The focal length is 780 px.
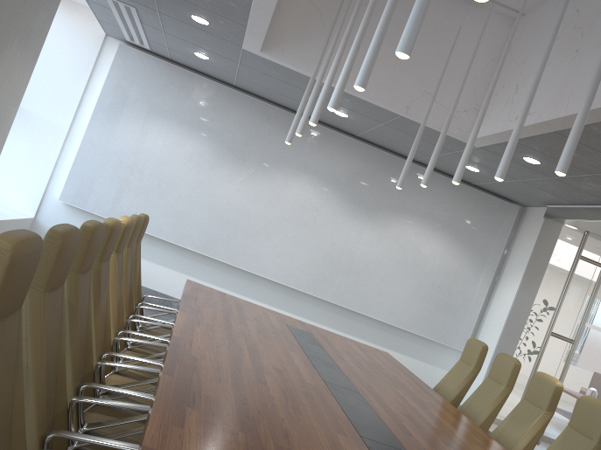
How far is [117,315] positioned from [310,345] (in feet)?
5.46

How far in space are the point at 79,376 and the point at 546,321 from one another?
772 cm

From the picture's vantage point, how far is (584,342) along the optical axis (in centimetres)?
905

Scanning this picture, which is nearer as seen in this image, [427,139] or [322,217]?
[427,139]

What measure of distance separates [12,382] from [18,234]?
54 cm

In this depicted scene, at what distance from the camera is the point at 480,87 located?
9.01 metres

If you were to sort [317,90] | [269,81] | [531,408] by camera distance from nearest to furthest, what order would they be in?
[531,408] < [317,90] < [269,81]

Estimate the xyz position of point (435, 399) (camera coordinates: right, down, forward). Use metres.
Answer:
(1.07, 1.39, 6.10)

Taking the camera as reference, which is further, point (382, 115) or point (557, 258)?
point (557, 258)

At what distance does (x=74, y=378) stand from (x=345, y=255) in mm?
8340

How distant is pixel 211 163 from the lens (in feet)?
38.2

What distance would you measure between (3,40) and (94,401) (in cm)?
486

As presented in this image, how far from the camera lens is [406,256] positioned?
39.5 ft

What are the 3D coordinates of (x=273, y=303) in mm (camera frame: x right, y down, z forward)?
(-417, 1219, 12001)

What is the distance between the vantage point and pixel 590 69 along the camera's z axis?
641 cm

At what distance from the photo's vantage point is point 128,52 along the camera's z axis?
37.6ft

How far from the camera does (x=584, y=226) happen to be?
10137 mm

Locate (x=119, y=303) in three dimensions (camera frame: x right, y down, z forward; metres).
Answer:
(-1.34, 0.58, 5.79)

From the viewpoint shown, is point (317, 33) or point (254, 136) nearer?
point (317, 33)

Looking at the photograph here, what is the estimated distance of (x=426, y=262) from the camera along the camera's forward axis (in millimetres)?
12068

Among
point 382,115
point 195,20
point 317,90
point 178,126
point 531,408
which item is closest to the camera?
point 531,408

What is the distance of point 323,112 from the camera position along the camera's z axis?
1099 centimetres

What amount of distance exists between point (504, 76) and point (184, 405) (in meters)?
6.54
